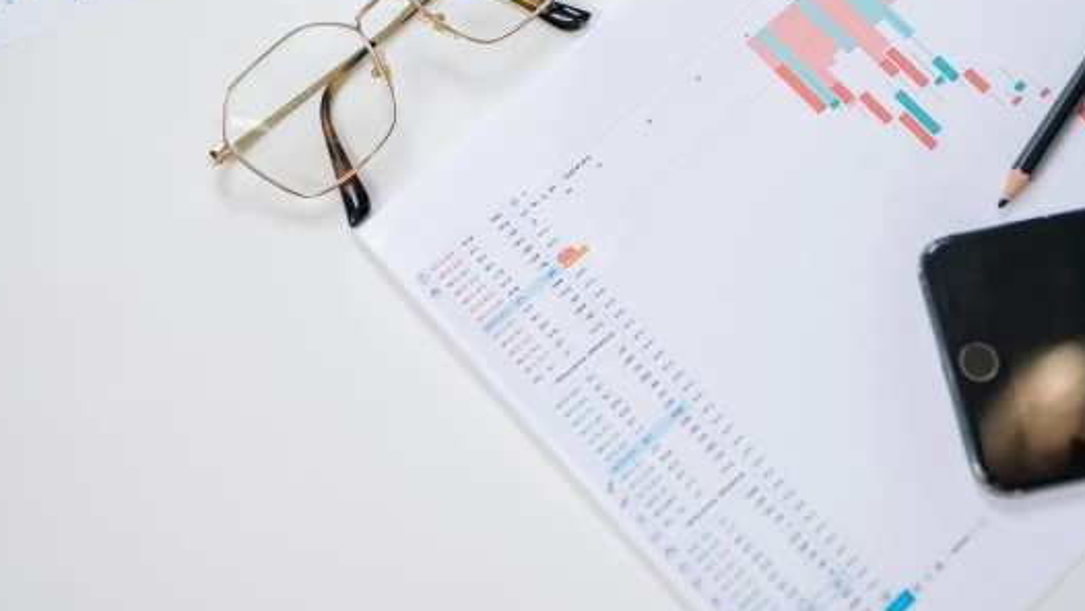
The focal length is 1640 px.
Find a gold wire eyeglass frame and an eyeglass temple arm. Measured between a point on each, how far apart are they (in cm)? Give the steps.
Gold wire eyeglass frame: at (397, 23), depth ≈ 55.9 cm
Eyeglass temple arm: at (339, 71), depth ≈ 55.4 cm
Gap in the image plane ≈ 2.5 cm
Depth gap = 55.9 − 55.4 = 0.5 cm
Distance = √(gap in the image plane² + depth gap²) = √(2.5² + 0.5²) = 2.5 cm
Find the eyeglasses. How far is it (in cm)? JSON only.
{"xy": [347, 65], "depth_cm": 55.4}
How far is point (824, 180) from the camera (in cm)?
53.7
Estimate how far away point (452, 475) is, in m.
0.521
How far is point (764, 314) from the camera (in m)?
0.525
